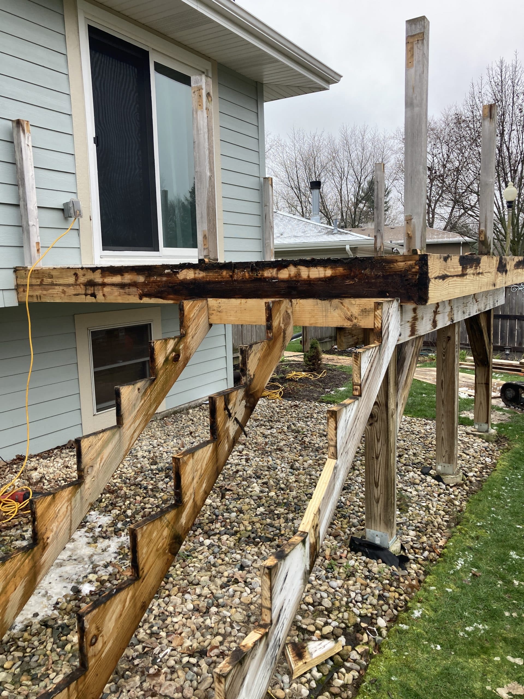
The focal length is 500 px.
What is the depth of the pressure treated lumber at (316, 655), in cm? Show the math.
Edge pixels: (287, 661), (345, 642)
True size ≈ 29.5 cm
Size in the image = √((345 - 287)² + (661 - 642)²) = 61 px
Distance = focal length · true size / size in the image = 500 · 29.5 / 61 = 241.8 cm
